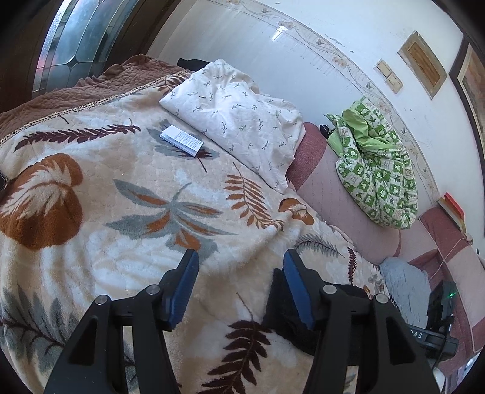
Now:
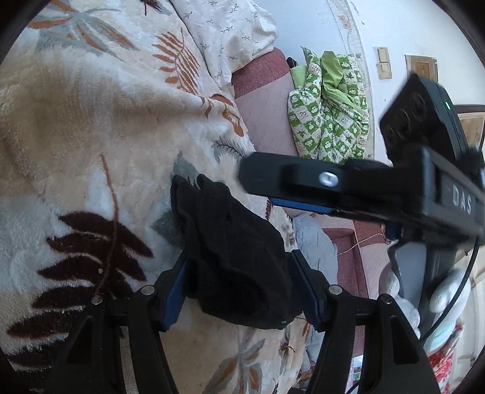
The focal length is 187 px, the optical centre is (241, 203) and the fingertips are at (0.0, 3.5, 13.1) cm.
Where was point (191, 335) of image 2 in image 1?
[296, 368]
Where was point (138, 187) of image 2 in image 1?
[258, 301]
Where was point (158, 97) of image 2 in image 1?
[253, 251]
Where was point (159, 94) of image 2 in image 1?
[253, 249]
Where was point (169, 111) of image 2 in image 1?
[260, 250]
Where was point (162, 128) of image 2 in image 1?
[258, 260]
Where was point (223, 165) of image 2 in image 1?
[304, 260]
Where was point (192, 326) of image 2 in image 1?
[296, 363]
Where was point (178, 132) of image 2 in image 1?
[269, 256]
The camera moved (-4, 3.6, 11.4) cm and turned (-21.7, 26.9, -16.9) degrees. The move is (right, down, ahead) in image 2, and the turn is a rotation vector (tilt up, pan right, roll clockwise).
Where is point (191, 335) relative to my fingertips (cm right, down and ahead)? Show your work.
Match in image 1: (296, 368)
Lens distortion: too large to triangulate
Estimated depth ≈ 11.3 cm
Right of the camera ≈ -3.8 cm
Down from the camera ≈ 10.1 cm
From the fingertips = (right, down, depth) - fingertips = (-3.8, 10.1, 11.3) - (0.0, 3.5, 13.1) = (-3.8, 6.6, -1.8) cm
Between the fingers? no
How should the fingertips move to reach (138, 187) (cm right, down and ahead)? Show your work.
Match in image 1: (258, 301)
Lens distortion: too large to triangulate
Estimated depth ≈ 11.1 cm
Right of the camera ≈ -6.9 cm
Down from the camera ≈ -1.1 cm
From the fingertips = (right, down, depth) - fingertips = (-6.9, -1.1, 11.1) - (0.0, 3.5, 13.1) = (-6.9, -4.6, -2.0) cm
Between the fingers? no
